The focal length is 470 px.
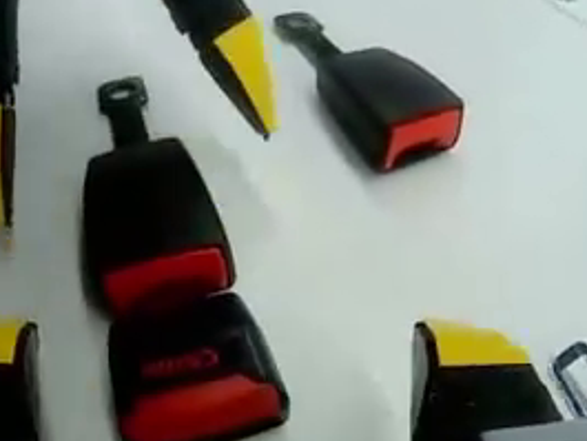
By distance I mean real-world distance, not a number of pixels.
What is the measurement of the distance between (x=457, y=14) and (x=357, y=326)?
0.274 meters

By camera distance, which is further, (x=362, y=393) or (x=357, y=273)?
(x=357, y=273)

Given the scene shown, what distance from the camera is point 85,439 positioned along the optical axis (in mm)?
137

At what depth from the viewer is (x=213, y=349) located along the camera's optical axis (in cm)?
13.6

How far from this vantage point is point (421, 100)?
0.211 meters

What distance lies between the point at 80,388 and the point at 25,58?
248 millimetres

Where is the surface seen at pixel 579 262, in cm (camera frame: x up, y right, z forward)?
(-2.6, 13.4, 19.0)

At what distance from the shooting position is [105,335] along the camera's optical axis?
16.3 centimetres

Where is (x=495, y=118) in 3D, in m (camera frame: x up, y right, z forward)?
(0.053, 0.119, 0.250)

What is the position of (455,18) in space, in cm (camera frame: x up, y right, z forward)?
(14.8, 13.2, 32.7)

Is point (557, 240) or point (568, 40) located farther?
point (568, 40)

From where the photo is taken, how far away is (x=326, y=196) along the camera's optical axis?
21.2 cm

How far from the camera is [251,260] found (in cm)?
18.9

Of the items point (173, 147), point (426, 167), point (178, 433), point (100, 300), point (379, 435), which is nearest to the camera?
point (178, 433)

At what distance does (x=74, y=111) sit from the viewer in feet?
0.796

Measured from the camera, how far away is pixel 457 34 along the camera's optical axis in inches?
12.24

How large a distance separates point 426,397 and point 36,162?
21.3cm

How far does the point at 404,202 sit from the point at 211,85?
131 mm

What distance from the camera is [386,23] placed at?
31.6 centimetres

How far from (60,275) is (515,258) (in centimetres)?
19.3

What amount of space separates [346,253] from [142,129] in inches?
4.78

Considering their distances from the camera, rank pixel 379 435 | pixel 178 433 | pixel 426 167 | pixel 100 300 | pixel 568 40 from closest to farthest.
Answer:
pixel 178 433 → pixel 379 435 → pixel 100 300 → pixel 426 167 → pixel 568 40
